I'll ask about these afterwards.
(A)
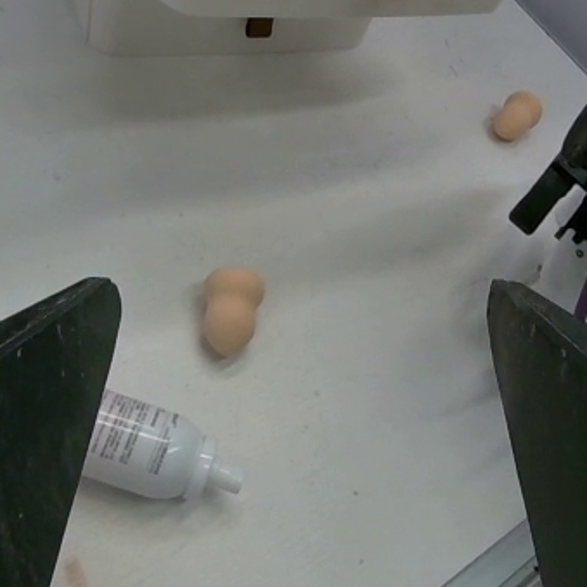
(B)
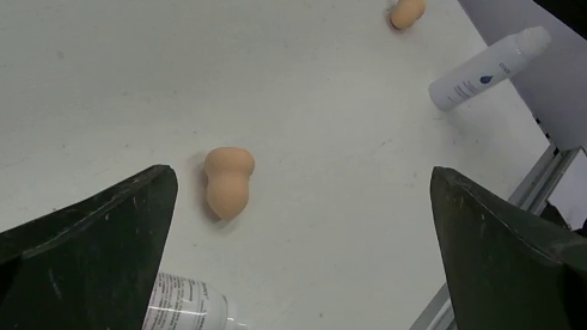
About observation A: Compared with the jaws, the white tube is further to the left in the image.
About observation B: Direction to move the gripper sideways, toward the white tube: right.
